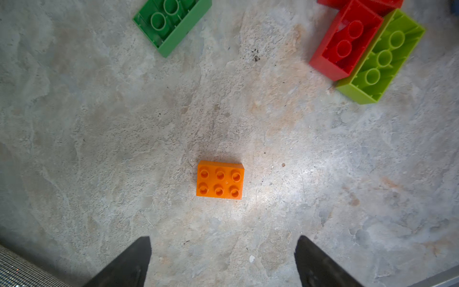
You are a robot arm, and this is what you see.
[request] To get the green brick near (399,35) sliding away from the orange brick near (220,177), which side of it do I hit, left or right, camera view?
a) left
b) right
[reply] a
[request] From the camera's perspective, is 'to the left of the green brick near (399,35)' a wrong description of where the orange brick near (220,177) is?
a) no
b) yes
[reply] a
